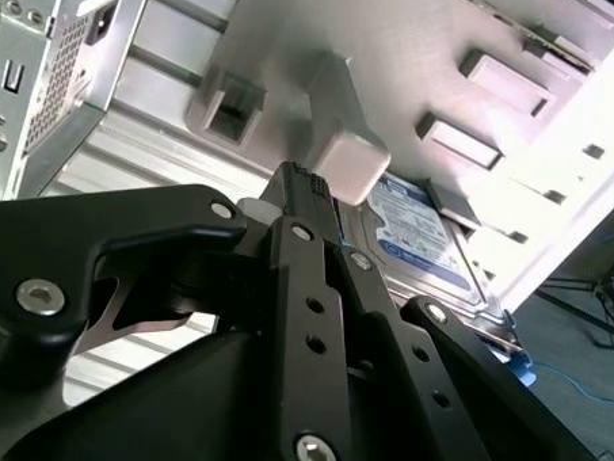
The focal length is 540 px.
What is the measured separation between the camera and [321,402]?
0.242 ft

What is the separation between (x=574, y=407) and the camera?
1.734m

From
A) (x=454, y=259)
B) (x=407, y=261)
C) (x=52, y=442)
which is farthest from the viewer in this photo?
(x=454, y=259)

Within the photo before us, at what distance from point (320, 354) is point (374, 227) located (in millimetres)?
211

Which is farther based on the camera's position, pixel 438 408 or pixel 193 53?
pixel 193 53

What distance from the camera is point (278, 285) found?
9.7 cm

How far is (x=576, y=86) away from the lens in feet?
1.168

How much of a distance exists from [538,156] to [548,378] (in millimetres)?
1478

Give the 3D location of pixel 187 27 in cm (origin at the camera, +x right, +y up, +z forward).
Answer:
(-7.5, 12.7, 33.0)

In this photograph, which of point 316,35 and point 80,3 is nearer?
point 80,3

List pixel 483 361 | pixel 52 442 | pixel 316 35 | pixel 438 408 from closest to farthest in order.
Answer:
pixel 52 442 → pixel 438 408 → pixel 483 361 → pixel 316 35

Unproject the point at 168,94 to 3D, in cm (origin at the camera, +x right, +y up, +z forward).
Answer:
(-9.3, 9.1, 35.2)

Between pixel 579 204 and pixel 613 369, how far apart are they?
1486 mm

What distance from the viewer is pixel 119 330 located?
0.333 ft

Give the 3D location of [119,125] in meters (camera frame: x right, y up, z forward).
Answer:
(-0.130, 0.073, 0.362)

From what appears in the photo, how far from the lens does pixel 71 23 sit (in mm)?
182

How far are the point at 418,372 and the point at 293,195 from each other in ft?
0.214

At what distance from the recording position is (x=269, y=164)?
0.377m

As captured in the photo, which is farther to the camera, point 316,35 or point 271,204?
point 316,35

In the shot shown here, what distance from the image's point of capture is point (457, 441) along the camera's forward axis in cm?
7.9

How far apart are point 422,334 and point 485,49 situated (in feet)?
0.925

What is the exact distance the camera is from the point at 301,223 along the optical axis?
0.125 m

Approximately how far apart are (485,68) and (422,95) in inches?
1.59
